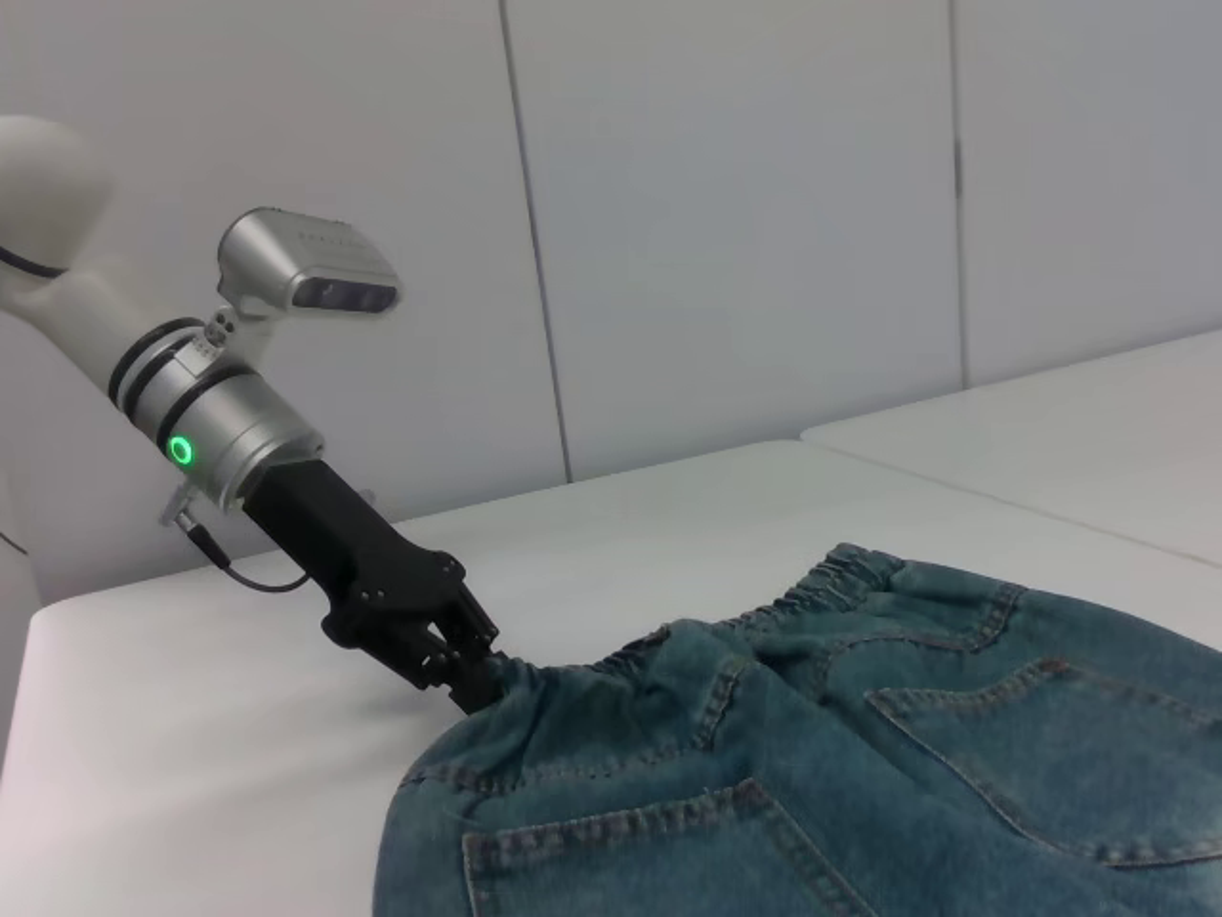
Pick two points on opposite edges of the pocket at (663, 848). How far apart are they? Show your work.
True size ≈ 13.1 cm
Endpoints: (464, 848), (816, 848)
Size in the image = 816 - 464 = 352 px
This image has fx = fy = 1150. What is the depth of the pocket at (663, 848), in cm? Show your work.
Distance = focal length · true size / size in the image = 1150 · 13.1 / 352 = 42.8 cm
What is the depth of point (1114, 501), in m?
0.735
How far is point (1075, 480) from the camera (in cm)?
79.0
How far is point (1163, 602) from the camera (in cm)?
57.6
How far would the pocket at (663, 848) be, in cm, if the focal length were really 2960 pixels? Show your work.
Distance = focal length · true size / size in the image = 2960 · 13.1 / 352 = 110.2 cm
